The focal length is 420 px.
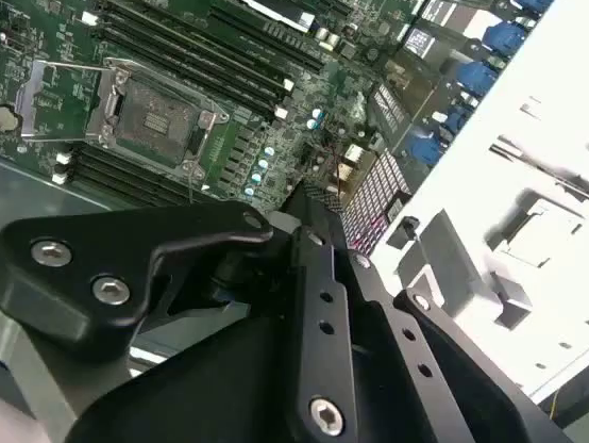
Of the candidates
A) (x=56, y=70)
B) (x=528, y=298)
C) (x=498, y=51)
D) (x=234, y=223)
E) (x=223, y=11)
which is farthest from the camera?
(x=528, y=298)

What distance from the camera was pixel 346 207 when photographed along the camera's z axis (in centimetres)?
34.0

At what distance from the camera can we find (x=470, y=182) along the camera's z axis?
1.239ft

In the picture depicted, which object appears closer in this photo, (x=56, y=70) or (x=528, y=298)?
(x=56, y=70)

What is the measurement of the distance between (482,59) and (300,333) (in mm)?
180

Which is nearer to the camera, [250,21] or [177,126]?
[250,21]

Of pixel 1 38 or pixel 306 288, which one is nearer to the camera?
pixel 306 288

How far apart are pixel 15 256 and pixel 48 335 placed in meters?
0.014

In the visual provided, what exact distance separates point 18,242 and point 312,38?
0.921 feet

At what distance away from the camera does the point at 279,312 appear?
0.321ft

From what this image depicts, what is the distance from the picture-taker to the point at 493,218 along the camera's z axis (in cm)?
39.6

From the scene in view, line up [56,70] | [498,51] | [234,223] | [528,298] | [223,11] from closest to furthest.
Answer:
[234,223] < [498,51] < [223,11] < [56,70] < [528,298]

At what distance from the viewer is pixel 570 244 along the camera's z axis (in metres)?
0.409

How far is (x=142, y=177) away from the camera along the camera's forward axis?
36.6 cm

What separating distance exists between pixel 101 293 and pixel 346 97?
0.956ft

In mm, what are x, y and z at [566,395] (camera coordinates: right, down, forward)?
(1141, 731, 1763)

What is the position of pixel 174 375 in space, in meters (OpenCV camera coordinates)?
(-0.020, 0.025, 0.068)

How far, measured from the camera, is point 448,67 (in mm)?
225

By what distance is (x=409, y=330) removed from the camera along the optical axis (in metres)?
0.099

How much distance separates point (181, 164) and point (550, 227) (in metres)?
0.334

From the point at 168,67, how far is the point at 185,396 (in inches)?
11.94

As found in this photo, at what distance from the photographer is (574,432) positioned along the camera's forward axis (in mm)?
1800

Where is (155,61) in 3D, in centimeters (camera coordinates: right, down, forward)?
(-10.5, -12.1, 31.7)
